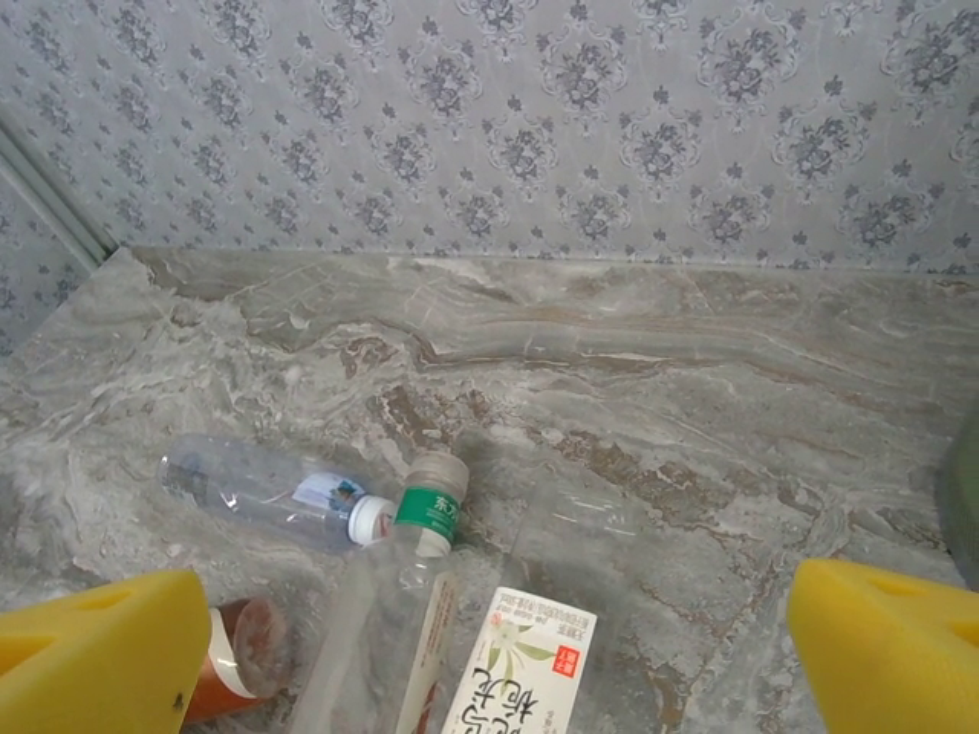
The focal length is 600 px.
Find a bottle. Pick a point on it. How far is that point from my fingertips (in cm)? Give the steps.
Where the fingertips would meet: at (498, 593), depth: about 9.3 cm
Bottle: at (389, 623), depth: about 31.0 cm
Ahead = object depth - fingertip depth = 31.0 - 9.3 = 21.7 cm
Right of the fingertips: about -5.4 cm
Down from the fingertips: about 9.8 cm
Total distance = sqrt(ahead^2 + right^2 + down^2) = sqrt(21.7^2 + (-5.4)^2 + 9.8^2) = 24.4 cm
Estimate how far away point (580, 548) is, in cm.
38.0
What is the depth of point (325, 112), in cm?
54.3
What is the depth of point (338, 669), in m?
0.30
